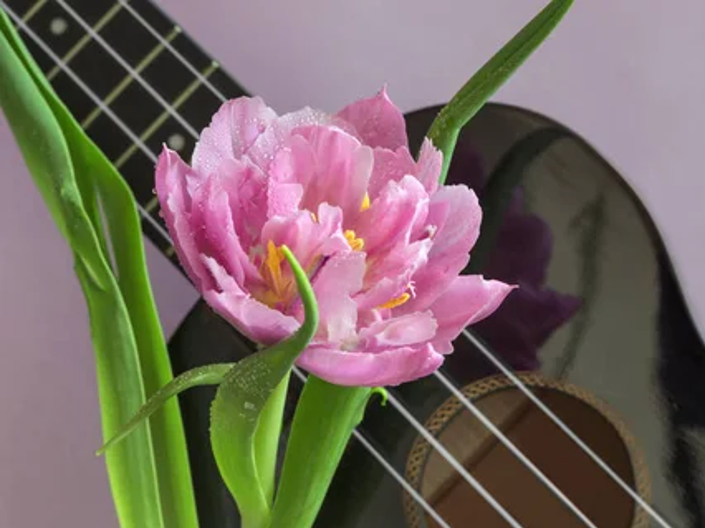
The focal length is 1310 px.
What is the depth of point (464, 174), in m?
0.42
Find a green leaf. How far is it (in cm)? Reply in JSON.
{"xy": [254, 399], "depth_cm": 25.8}
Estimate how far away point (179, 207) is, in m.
0.25
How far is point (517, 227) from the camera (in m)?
0.42
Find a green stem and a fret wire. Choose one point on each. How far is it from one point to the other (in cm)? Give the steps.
Green stem: at (260, 518), depth ≈ 30.4 cm
Fret wire: at (166, 113), depth ≈ 38.7 cm
Difference across the image ≈ 11.6 cm
Depth difference = 38.7 − 30.4 = 8.3 cm
Distance = √(difference across the image² + depth difference²) = √(11.6² + 8.3²) = 14.3 cm
